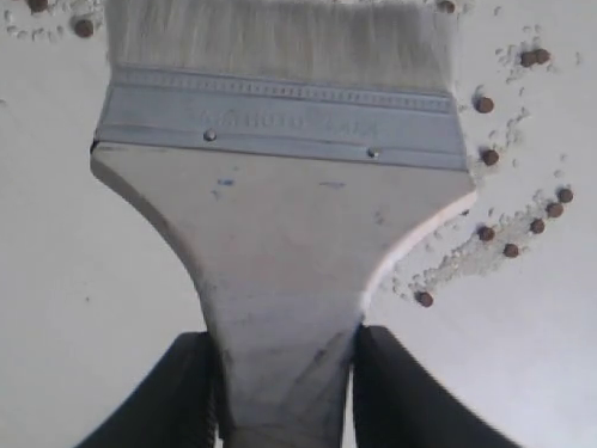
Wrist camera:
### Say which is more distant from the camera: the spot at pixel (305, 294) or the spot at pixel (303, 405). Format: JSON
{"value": "spot at pixel (305, 294)"}

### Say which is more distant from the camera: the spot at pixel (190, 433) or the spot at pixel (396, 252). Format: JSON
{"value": "spot at pixel (396, 252)"}

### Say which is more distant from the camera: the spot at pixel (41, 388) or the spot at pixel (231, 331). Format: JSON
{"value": "spot at pixel (41, 388)"}

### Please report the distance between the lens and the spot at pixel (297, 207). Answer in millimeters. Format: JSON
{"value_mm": 114}

